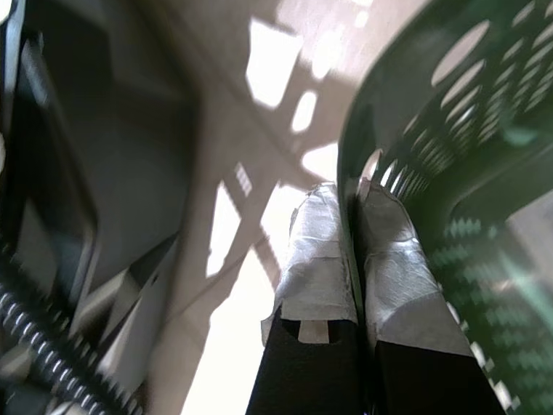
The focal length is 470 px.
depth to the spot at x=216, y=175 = 48.7 centimetres
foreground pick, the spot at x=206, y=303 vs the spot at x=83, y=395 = the spot at x=83, y=395
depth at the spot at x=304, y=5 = 42.2 centimetres
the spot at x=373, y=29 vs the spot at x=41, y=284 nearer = the spot at x=41, y=284
